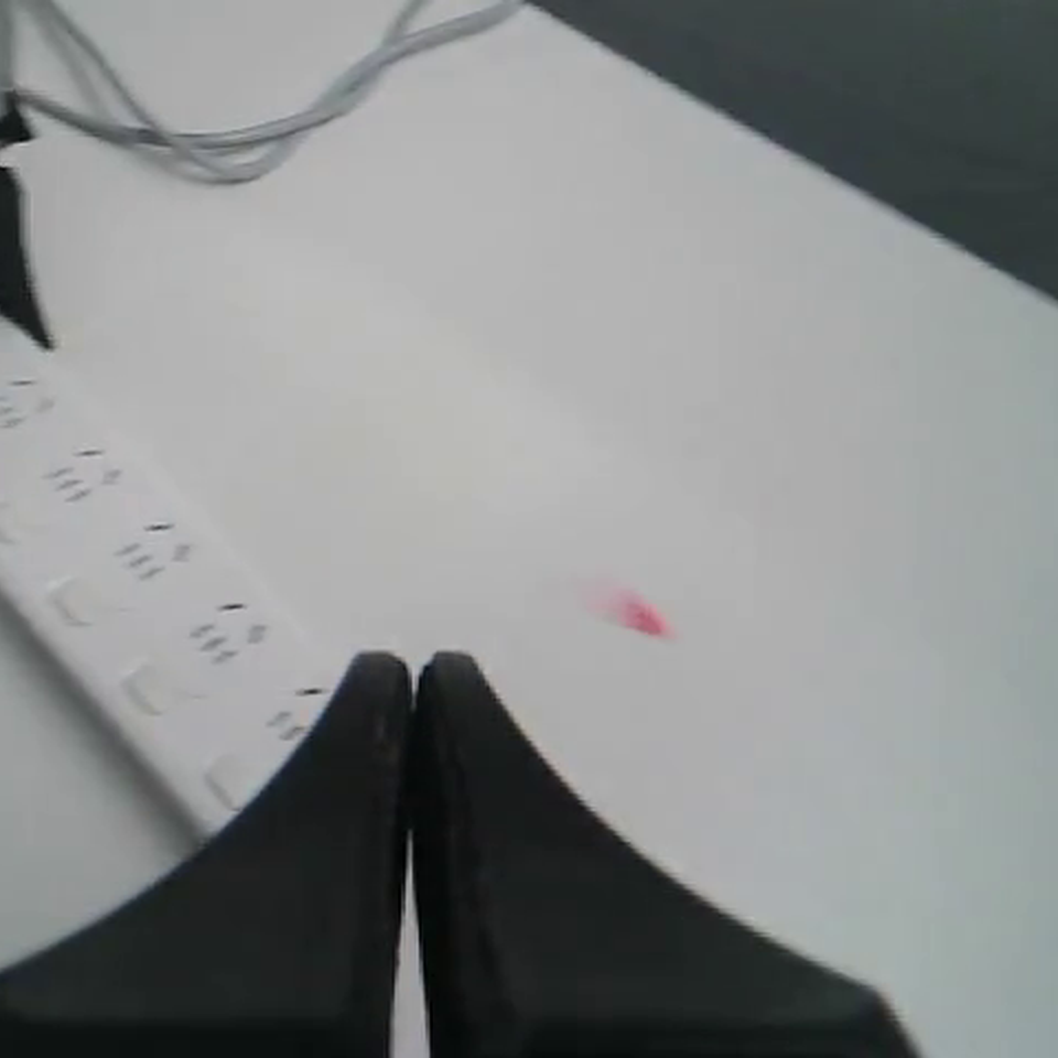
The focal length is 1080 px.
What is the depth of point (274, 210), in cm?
53.1
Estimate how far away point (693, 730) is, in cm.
41.4
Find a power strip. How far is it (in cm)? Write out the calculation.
Position in the image: (173, 640)
Endpoints: (25, 615), (172, 485)
Apparent size = √((172 − 25)² + (615 − 485)²) = 196 px
True size ≈ 7.5 cm
Depth = focal length × true size ÷ apparent size = 1080 × 7.5 ÷ 196 = 41.3 cm
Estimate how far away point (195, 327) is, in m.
0.488
